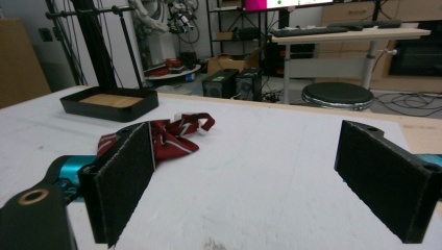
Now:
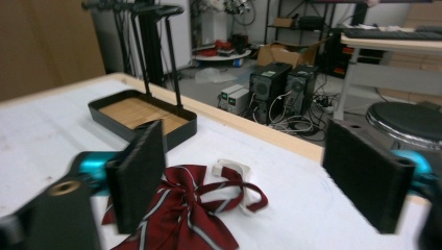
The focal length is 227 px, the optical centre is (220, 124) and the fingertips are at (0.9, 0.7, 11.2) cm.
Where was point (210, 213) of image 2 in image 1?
[176, 136]
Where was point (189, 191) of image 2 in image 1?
[159, 128]
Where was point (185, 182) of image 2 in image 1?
[155, 125]
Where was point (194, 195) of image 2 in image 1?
[163, 129]
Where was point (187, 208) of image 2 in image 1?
[159, 136]
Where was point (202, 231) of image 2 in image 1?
[172, 142]
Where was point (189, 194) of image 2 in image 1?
[159, 129]
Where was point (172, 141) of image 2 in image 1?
[140, 109]
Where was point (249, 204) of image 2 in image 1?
[202, 125]
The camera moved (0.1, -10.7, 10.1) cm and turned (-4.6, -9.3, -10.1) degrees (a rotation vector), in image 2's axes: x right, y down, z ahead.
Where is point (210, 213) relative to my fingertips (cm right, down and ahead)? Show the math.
In image 1: (176, 136)
Lens distortion: small
With the camera's turn undone = (176, 136) rotated by (4.6, 9.3, 10.1) degrees = (213, 113)
Disparity in y = 113 − 213 = -100 px
Pixels from centre = 113 − 124 = -11 px
Depth = (focal length × move down − pixels from centre × move ahead) / disparity = (227 × (-10.7) − (-11) × 10.1) / (-100) = (-2428.9 − (-111.1)) / (-100) = -2317.8 / (-100) = 23.2 cm
Right of the camera = (x − centre x) × depth / focal length = (210 − 220) × 23.2 / 227 = -1.0 cm
Down from the camera = (y − centre y) × depth / focal length = (213 − 124) × 23.2 / 227 = 9.1 cm
From the fingertips = (right, down, depth) − fingertips = (-1.0, 9.1, 23.2) − (0.9, 0.7, 11.2) = (-1.9, 8.4, 12.0) cm
Would closing now pinch that exact spot? no
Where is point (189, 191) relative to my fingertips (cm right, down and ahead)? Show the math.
In image 1: (159, 128)
Lens distortion: small
With the camera's turn undone = (159, 128) rotated by (4.6, 9.3, 10.1) degrees = (199, 103)
Disparity in y = 103 − 191 = -88 px
Pixels from centre = 103 − 124 = -21 px
Depth = (focal length × move down − pixels from centre × move ahead) / disparity = (227 × (-10.7) − (-21) × 10.1) / (-88) = (-2428.9 − (-212.1)) / (-88) = -2216.8 / (-88) = 25.2 cm
Right of the camera = (x − centre x) × depth / focal length = (189 − 220) × 25.2 / 227 = -3.4 cm
Down from the camera = (y − centre y) × depth / focal length = (191 − 124) × 25.2 / 227 = 7.4 cm
From the fingertips = (right, down, depth) − fingertips = (-3.4, 7.4, 25.2) − (0.9, 0.7, 11.2) = (-4.3, 6.7, 14.0) cm
Would closing now pinch that exact spot? no
